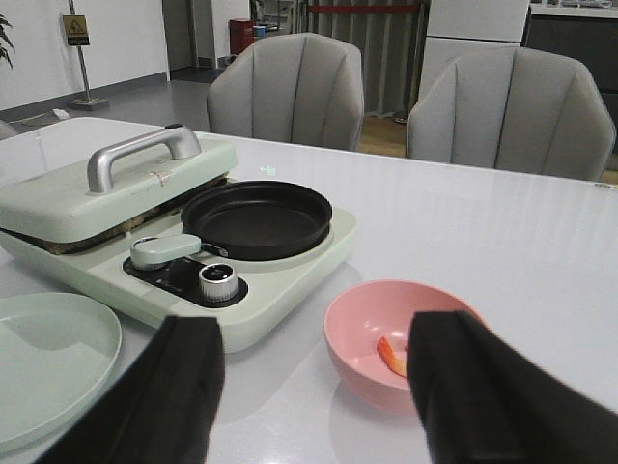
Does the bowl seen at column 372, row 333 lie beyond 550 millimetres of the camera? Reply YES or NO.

NO

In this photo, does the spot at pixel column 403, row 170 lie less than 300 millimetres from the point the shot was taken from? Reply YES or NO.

NO

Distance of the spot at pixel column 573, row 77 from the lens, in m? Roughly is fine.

That's 1.14 metres.

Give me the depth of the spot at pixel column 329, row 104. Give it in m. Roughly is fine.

I'd say 1.32 metres.

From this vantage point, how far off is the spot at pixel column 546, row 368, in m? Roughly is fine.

Somewhere near 0.42 metres.

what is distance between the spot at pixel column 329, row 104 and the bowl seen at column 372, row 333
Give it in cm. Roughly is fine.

approx 100 centimetres

